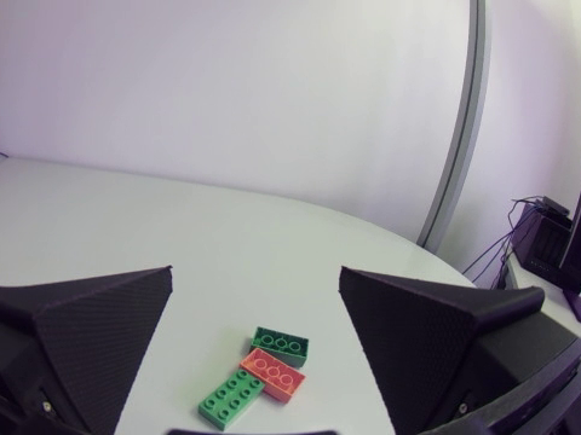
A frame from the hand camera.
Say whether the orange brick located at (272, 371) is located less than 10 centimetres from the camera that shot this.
No.

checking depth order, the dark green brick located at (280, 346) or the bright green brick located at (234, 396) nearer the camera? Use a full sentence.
Looking at the dark green brick located at (280, 346) and the bright green brick located at (234, 396), what sits nearer the lens is the bright green brick.

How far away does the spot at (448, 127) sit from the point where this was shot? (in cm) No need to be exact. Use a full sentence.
Looking through the camera, the spot at (448, 127) is about 81 centimetres away.

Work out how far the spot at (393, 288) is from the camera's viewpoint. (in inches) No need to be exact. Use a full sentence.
The range from the camera to the spot at (393, 288) is 3 inches.

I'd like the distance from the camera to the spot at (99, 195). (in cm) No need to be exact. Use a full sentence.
Relative to the camera, the spot at (99, 195) sits at a depth of 54 centimetres.

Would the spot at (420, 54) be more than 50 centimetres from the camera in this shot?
Yes.

